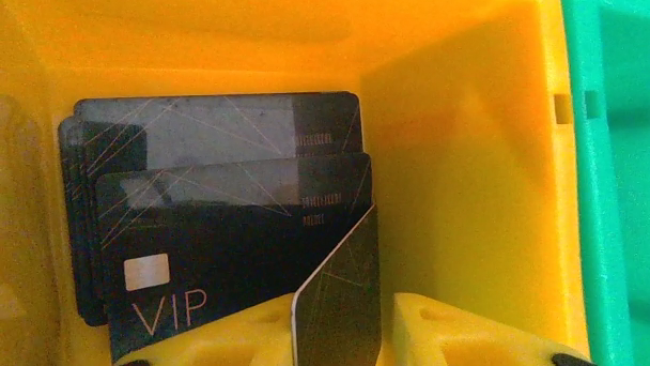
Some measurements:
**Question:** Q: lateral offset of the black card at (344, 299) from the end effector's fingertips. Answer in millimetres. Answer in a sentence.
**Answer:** Centering the tool tip on the black card at (344, 299) calls for a sideways translation of 1 millimetre left.

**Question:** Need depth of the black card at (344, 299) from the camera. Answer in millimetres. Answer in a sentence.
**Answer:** From the viewpoint of this photo, the black card at (344, 299) is 97 millimetres away.

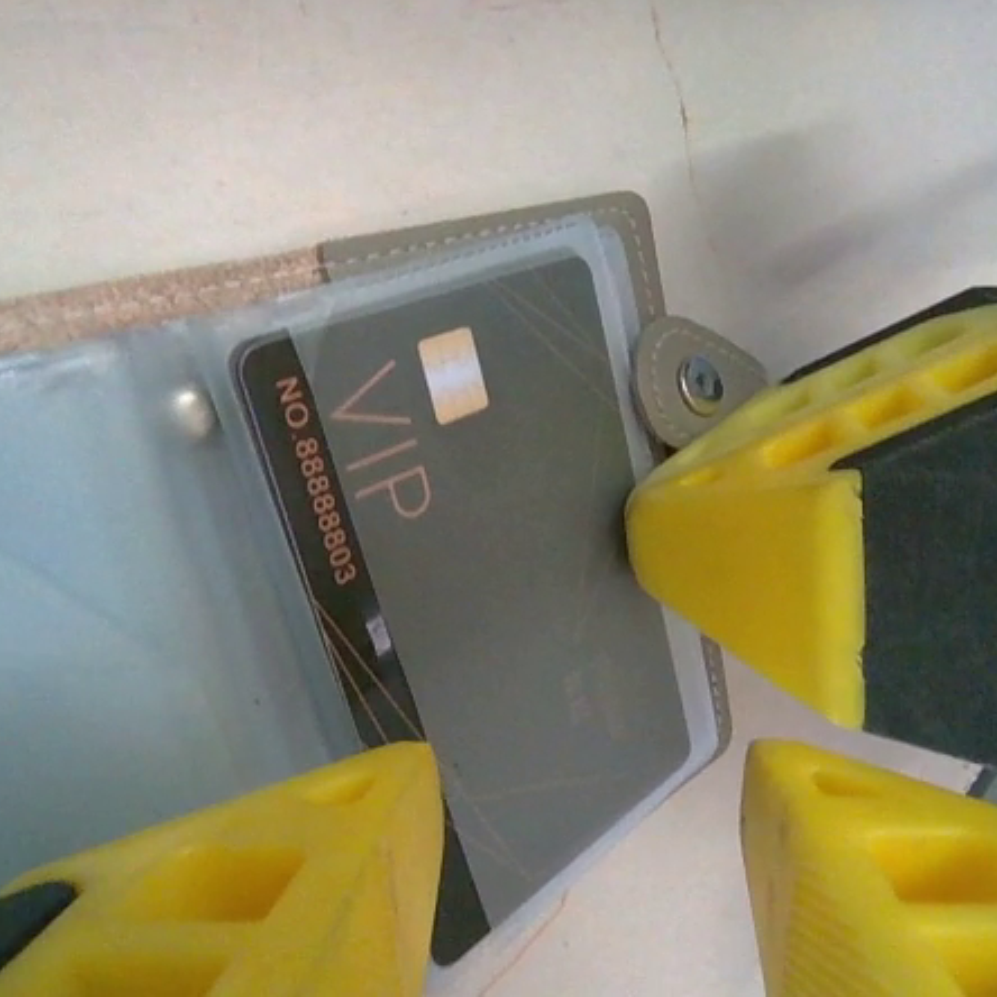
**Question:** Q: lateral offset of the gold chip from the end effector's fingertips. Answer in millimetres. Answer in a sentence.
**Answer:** Centering the tool tip on the gold chip calls for a sideways translation of 19 millimetres left.

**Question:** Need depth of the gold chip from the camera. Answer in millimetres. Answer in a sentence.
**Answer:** From the viewpoint of this photo, the gold chip is 121 millimetres away.

